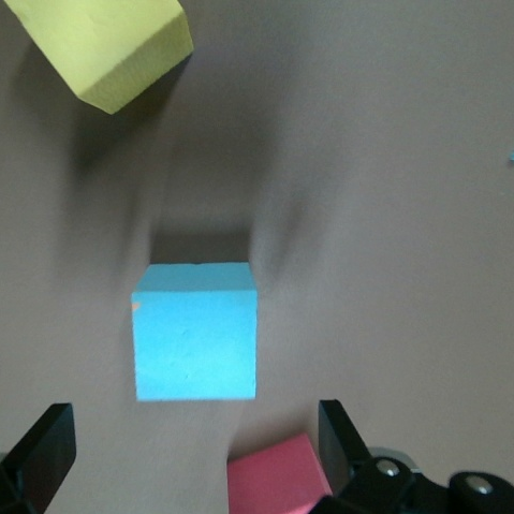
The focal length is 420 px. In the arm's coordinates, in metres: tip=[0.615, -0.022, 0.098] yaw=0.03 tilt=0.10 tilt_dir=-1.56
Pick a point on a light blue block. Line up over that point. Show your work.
Light blue block: at (194, 310)
Where the gripper would land: (202, 360)
Gap right in the image ~ -0.003 m
Gap up in the image ~ 0.026 m
Image right, in the arm's axes = (cos(yaw), sin(yaw)) = (cos(0.03), sin(0.03)) = (1.000, 0.030)
Image up, in the arm's axes = (-sin(yaw), cos(yaw)) = (-0.030, 1.000)
Move = gap right * image right + gap up * image up = -0.003 * (1.000, 0.030) + 0.026 * (-0.030, 1.000) = (-0.004, 0.026) m
Target = tip + move = (0.615, -0.022) + (-0.004, 0.026) = (0.611, 0.004) m
Distance to move = sqrt((-0.004)**2 + 0.026**2) = 0.026 m
Lined up already (within 0.02 m)? 0.026 >= 0.02, so no
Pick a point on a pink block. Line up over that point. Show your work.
Pink block: at (280, 480)
Where the gripper would land: (202, 360)
Gap right in the image ~ 0.044 m
Gap up in the image ~ -0.092 m
Image right, in the arm's axes = (cos(yaw), sin(yaw)) = (cos(0.03), sin(0.03)) = (1.000, 0.030)
Image up, in the arm's axes = (-sin(yaw), cos(yaw)) = (-0.030, 1.000)
Move = gap right * image right + gap up * image up = 0.044 * (1.000, 0.030) + (-0.092) * (-0.030, 1.000) = (0.047, -0.091) m
Target = tip + move = (0.615, -0.022) + (0.047, -0.091) = (0.662, -0.113) m
Distance to move = sqrt(0.047**2 + (-0.091)**2) = 0.102 m
Lined up already (within 0.02 m)? 0.102 >= 0.02, so no
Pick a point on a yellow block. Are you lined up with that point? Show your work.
Yellow block: at (111, 47)
Where the gripper would land: (202, 360)
Gap right in the image ~ -0.035 m
Gap up in the image ~ 0.144 m
Image right, in the arm's axes = (cos(yaw), sin(yaw)) = (cos(0.03), sin(0.03)) = (1.000, 0.030)
Image up, in the arm's axes = (-sin(yaw), cos(yaw)) = (-0.030, 1.000)
Move = gap right * image right + gap up * image up = -0.035 * (1.000, 0.030) + 0.144 * (-0.030, 1.000) = (-0.039, 0.143) m
Target = tip + move = (0.615, -0.022) + (-0.039, 0.143) = (0.576, 0.121) m
Distance to move = sqrt((-0.039)**2 + 0.143**2) = 0.148 m
Lined up (within 0.02 m)? 0.148 >= 0.02, so no
